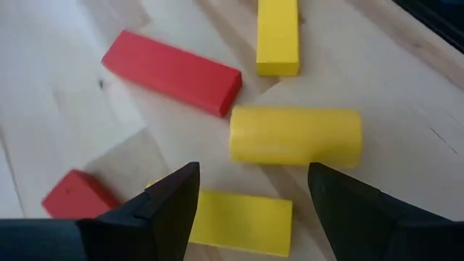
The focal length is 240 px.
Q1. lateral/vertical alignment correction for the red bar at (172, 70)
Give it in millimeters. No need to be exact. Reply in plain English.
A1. 48 millimeters left and 42 millimeters up to line up with the red bar at (172, 70).

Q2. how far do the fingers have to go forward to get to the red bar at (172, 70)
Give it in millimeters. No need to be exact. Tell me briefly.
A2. Around 51 millimeters to go.

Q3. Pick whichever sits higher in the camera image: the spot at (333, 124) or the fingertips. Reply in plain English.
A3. In the camera image, the spot at (333, 124) appears higher than the fingertips.

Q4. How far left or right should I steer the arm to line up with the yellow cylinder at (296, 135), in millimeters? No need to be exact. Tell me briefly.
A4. Just about 19 millimeters right.

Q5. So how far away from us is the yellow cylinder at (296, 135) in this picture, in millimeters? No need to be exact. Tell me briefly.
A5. I'd say 108 millimeters.

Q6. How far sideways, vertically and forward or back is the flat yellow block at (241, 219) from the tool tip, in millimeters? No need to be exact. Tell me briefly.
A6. Roughly 7 millimeters left, 22 millimeters down and 5 millimeters back.

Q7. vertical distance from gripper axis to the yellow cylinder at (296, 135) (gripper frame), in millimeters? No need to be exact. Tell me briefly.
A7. I'd say 17 millimeters up.

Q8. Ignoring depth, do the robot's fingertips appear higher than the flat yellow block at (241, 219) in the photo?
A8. Yes.

